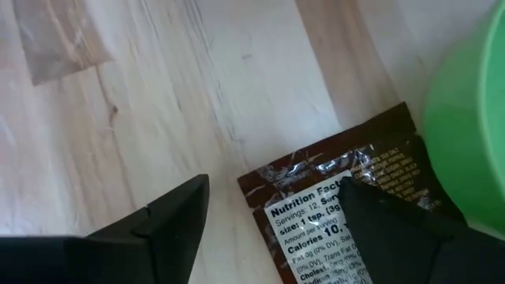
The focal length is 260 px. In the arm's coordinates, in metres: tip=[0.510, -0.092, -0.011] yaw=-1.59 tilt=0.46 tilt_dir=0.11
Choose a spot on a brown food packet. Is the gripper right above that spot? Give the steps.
Brown food packet: pixel (312, 224)
Going straight down, the gripper lands at: (277, 186)
Error right in the image ≈ 0.013 m
Error up in the image ≈ -0.014 m
Image right, in the arm's axes = (cos(yaw), sin(yaw)) = (cos(-1.59), sin(-1.59)) = (-0.019, -1.000)
Image up, in the arm's axes = (-sin(yaw), cos(yaw)) = (1.000, -0.019)
Move = error right × image right + error up × image up = 0.013 × (-0.019, -1.000) + (-0.014) × (1.000, -0.019) = (-0.014, -0.013) m
Goal = tip + move = (0.510, -0.092) + (-0.014, -0.013) = (0.496, -0.105) m
Distance to move = √((-0.014)² + (-0.013)²) = 0.019 m
Lined up (within 0.02 m)? 0.019 < 0.02, so yes
